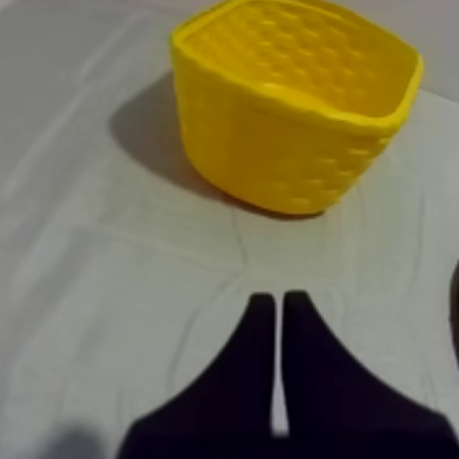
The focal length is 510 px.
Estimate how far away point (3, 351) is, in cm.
26.1
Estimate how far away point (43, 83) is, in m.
0.476
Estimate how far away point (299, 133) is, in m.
0.339
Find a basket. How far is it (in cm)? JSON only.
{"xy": [297, 77], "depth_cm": 54.5}
